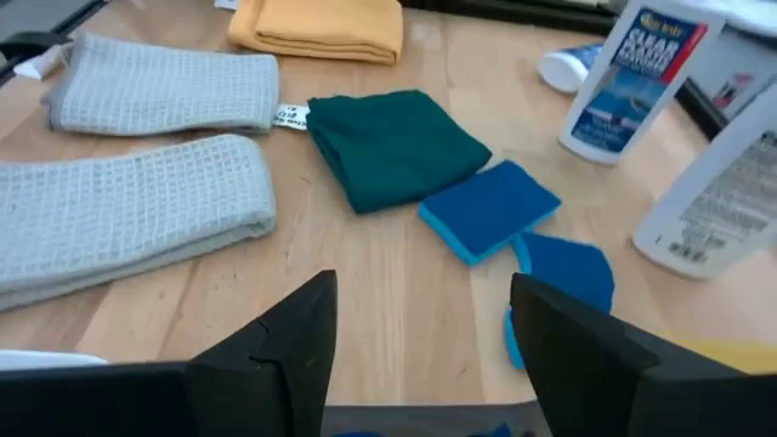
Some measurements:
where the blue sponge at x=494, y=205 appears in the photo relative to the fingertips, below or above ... above
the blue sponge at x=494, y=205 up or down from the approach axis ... down
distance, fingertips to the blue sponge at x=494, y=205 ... 22.1 centimeters
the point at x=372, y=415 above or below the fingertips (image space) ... below
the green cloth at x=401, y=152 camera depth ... 33.2 centimeters
